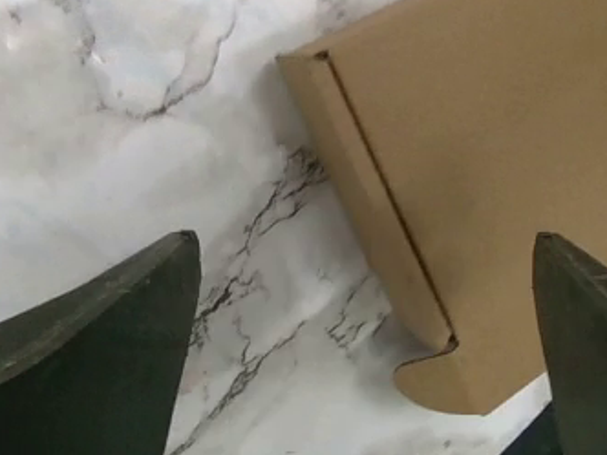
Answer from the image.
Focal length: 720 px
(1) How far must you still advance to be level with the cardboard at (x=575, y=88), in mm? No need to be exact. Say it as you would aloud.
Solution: Fifty-three millimetres.
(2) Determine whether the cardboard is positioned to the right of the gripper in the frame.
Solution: Yes.
